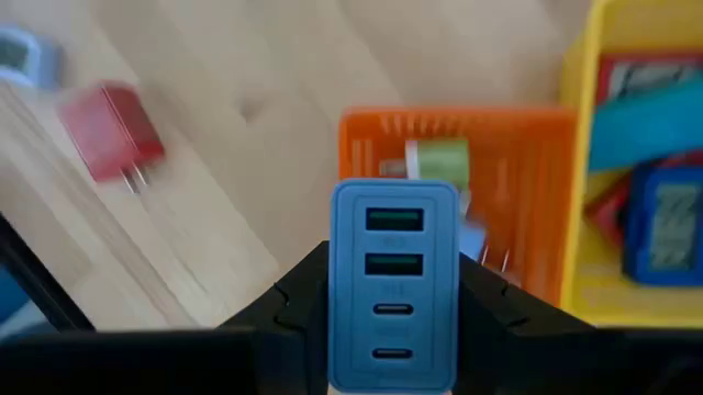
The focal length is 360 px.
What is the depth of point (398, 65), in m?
0.222
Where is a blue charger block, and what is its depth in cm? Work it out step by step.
Pixel: (394, 289)
Opposite edges: (328, 286), (458, 286)
Apparent span = 458 - 328 = 130 px
Physical span ≈ 2.8 cm
Distance = focal length × physical span / apparent span = 360 × 2.8 / 130 = 7.8 cm
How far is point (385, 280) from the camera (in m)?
0.076
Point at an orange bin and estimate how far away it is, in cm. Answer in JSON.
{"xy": [525, 198], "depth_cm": 21.0}
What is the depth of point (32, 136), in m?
0.283
